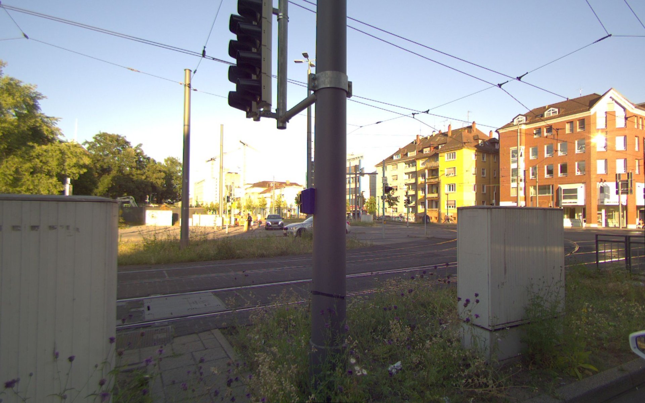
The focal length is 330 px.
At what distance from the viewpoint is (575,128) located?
168ft

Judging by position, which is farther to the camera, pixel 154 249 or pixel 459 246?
pixel 154 249

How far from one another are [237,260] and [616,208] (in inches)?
2829

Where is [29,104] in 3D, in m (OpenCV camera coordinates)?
(-41.99, -13.60, 47.07)

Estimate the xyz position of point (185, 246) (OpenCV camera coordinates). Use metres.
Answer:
(-4.35, 1.28, 10.31)

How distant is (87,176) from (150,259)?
254ft

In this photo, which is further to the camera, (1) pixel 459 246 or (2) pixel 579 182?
(2) pixel 579 182

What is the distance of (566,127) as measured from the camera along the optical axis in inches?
2071

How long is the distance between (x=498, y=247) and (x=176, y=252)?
30.2 ft

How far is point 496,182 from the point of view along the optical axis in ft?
238

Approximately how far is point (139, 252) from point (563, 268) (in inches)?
448

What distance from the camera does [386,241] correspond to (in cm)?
1536

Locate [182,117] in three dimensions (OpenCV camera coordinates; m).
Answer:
(-5.20, -3.03, 12.09)

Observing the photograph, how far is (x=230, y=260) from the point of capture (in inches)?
384

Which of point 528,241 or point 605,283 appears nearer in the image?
point 528,241

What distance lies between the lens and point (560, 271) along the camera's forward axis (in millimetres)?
7952

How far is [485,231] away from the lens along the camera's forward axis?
3.00m

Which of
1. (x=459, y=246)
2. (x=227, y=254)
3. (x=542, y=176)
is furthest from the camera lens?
(x=542, y=176)

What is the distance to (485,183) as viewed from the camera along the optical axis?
71117 mm

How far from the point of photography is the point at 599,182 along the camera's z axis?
49.2 meters

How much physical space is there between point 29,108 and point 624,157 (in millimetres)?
86333

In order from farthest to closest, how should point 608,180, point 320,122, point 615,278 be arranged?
1. point 608,180
2. point 615,278
3. point 320,122

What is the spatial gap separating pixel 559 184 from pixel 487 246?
6137 cm
